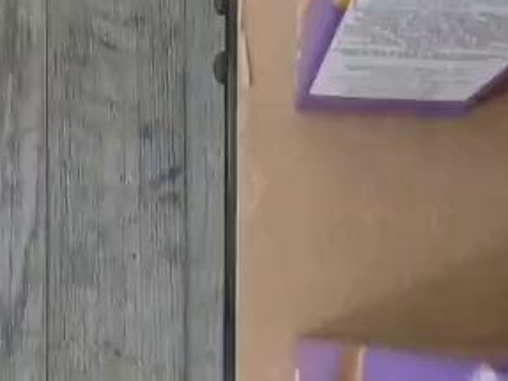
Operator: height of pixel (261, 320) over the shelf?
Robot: Its height is 0.0 cm.
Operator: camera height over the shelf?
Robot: It's 29.7 cm up.
